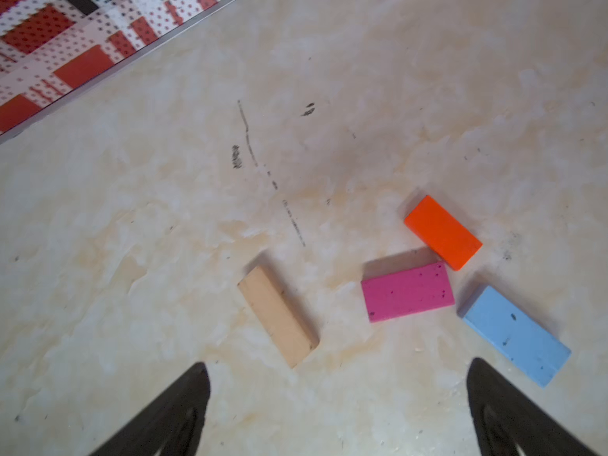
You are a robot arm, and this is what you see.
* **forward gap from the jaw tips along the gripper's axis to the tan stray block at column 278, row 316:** 91 mm
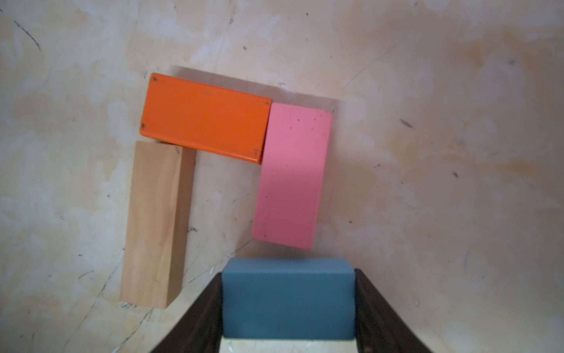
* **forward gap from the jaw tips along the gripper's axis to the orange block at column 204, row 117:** 32 mm
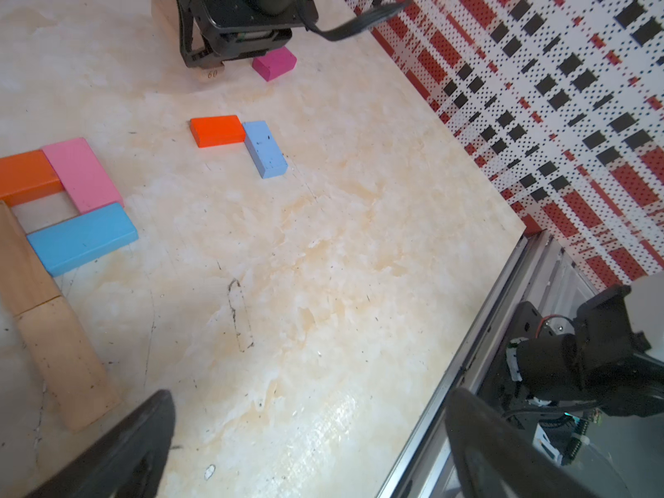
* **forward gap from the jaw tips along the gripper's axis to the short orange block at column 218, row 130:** 245 mm
